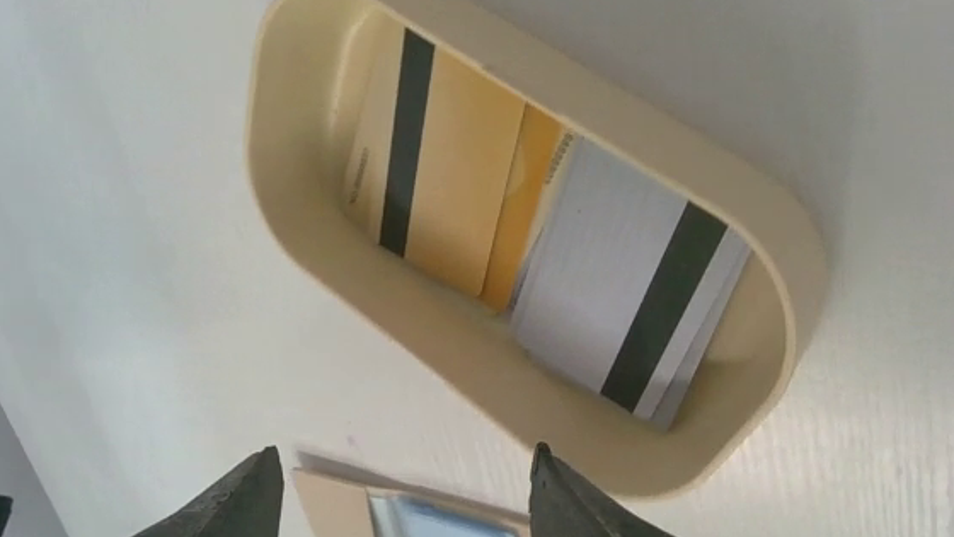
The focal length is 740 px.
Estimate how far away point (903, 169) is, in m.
0.176
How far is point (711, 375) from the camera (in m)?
0.223
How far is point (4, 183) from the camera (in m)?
0.502
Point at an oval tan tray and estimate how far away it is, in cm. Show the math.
Position in the image: (643, 461)
Opposite edges: (430, 365), (597, 77)
Apparent size = sqrt((597 - 430)^2 + (365 - 77)^2) = 333 px
Actual size ≈ 10.4 cm
Distance = focal length * actual size / apparent size = 740 * 10.4 / 333 = 23.1 cm
